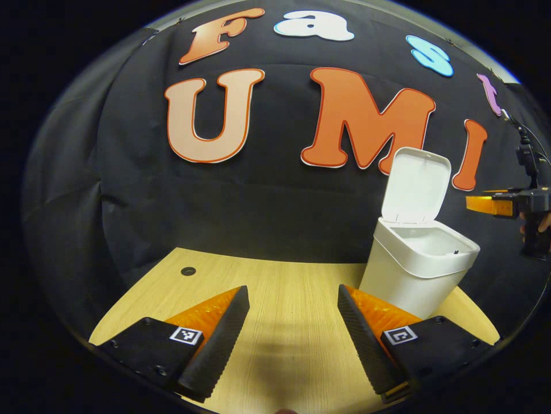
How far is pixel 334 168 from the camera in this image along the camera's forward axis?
426 millimetres

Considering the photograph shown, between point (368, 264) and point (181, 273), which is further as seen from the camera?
point (181, 273)

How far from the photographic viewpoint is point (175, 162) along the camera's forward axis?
459mm

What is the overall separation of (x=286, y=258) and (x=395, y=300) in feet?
1.24

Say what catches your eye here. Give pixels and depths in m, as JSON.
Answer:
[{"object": "worktop", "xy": [288, 298], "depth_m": 0.431}]

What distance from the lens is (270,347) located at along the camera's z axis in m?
0.28

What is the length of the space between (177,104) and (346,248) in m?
0.69

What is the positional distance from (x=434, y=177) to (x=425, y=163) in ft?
0.17

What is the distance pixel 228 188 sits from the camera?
1.565 feet

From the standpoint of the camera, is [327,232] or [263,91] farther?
[327,232]

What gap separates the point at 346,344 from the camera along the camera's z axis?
0.905ft

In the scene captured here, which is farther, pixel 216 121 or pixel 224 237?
pixel 224 237

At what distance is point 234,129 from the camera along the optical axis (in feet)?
1.31

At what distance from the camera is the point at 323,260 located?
0.55 m

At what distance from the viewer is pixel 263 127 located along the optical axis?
1.293ft

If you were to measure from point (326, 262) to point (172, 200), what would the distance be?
1.764 feet

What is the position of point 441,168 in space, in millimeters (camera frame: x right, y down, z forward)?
(397, -113, 300)

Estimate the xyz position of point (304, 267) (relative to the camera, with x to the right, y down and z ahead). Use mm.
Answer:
(90, 220, 552)
